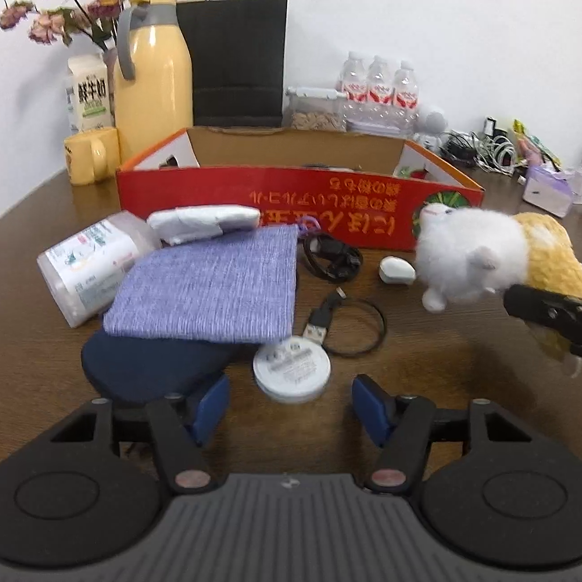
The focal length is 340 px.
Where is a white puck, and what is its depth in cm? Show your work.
Location: (293, 370)
Edges: (257, 382), (329, 359)
Size in the image = √((329 - 257)² + (382 - 359)²) = 76 px
Actual size ≈ 4.1 cm
Distance from the camera = focal length · actual size / size in the image = 340 · 4.1 / 76 = 18.3 cm
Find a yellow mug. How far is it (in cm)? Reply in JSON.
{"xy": [91, 152], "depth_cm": 39.8}
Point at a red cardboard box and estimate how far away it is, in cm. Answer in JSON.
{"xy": [370, 207], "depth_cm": 27.0}
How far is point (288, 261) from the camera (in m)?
0.187
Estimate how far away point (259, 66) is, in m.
0.533
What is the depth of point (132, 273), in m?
0.174
